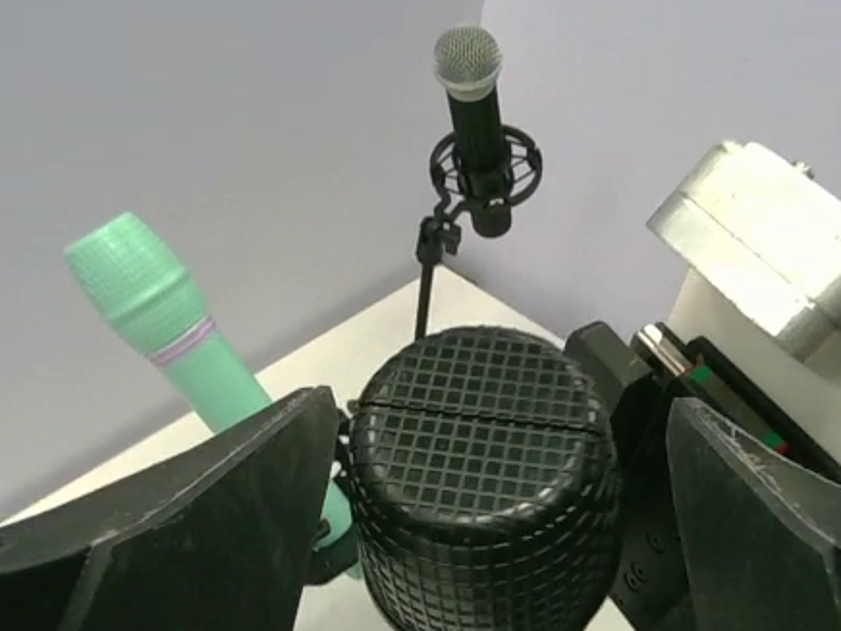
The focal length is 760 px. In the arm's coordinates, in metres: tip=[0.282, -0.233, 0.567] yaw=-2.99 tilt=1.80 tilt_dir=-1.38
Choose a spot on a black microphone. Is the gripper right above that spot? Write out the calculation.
Black microphone: pixel (485, 473)
Going straight down, the gripper lands at: (497, 410)
Gap right in the image ≈ -0.003 m
Gap up in the image ≈ -0.026 m
Image right, in the arm's axes = (cos(yaw), sin(yaw)) = (cos(-2.99), sin(-2.99)) = (-0.989, -0.151)
Image up, in the arm's axes = (-sin(yaw), cos(yaw)) = (0.151, -0.989)
Move = gap right × image right + gap up × image up = -0.003 × (-0.989, -0.151) + (-0.026) × (0.151, -0.989) = (-0.001, 0.026) m
Target = tip + move = (0.282, -0.233) + (-0.001, 0.026) = (0.281, -0.207) m
Length of the move = √((-0.001)² + 0.026²) = 0.026 m
Lined up (within 0.02 m)? 0.026 ≥ 0.02, so no
